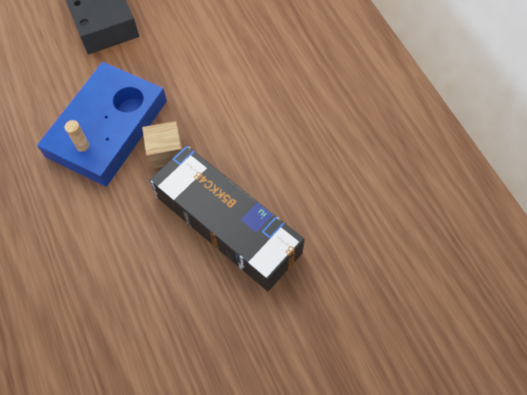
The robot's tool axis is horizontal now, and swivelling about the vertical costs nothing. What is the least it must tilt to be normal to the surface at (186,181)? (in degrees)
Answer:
90
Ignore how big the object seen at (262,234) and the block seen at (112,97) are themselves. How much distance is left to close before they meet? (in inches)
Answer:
2.5
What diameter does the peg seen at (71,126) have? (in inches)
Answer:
0.6
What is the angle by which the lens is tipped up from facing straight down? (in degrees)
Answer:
26
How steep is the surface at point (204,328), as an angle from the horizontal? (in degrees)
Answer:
0
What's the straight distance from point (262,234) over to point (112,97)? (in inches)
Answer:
11.0
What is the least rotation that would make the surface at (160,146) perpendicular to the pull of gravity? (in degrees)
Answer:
0
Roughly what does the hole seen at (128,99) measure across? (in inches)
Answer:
1.6
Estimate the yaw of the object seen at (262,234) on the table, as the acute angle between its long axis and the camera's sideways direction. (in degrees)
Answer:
41
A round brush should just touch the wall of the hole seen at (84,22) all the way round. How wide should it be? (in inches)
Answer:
0.5
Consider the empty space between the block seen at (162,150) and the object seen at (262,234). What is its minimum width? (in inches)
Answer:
0.3
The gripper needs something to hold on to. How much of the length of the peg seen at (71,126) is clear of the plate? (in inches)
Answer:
1.8
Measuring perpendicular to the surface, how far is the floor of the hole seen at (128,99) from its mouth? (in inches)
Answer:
1.0
